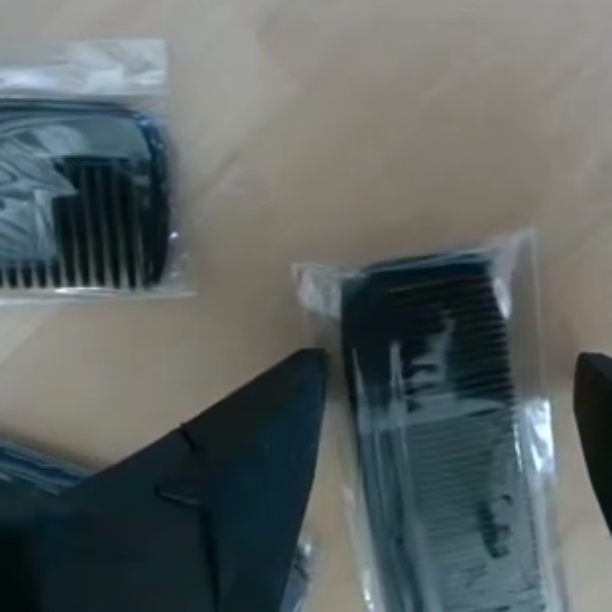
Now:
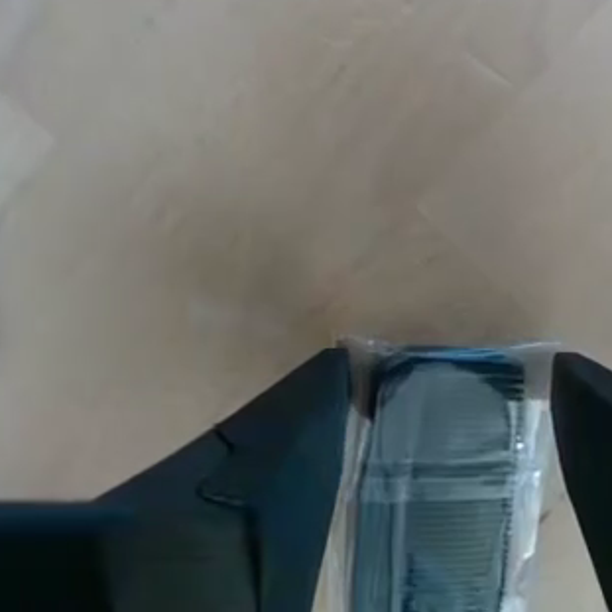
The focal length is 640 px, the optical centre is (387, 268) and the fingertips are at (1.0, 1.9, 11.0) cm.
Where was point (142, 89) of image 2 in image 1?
[390, 53]
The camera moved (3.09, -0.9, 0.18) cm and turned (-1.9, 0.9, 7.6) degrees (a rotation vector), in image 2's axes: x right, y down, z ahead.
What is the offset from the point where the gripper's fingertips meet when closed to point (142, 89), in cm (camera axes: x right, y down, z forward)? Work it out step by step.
In image 1: (390, 53)
Lens distortion: small
Corrected for the turn = (390, 53) rotated by (1.9, -0.9, -7.6) degrees = (350, 31)
Shift in x = 350 - 142 = 208 px
Pixels from centre = 350 - 387 = -37 px
Depth = (focal length · move right - pixels from centre · move ahead) / shift = (640 · 3.09 - (-37) · 0.18) / 208 = (1977.6 - (-6.66)) / 208 = 1984.26 / 208 = 9.5 cm
Right of the camera = (x - centre x) · depth / focal length = (142 - 387) · 9.5 / 640 = -3.6 cm
Down from the camera = (y - centre y) · depth / focal length = (89 - 268) · 9.5 / 640 = -2.7 cm
From the fingertips = (right, down, depth) - fingertips = (-3.6, -2.7, 9.5) - (1.0, 1.9, 11.0) = (-4.6, -4.6, -1.5) cm
Between the fingers? no
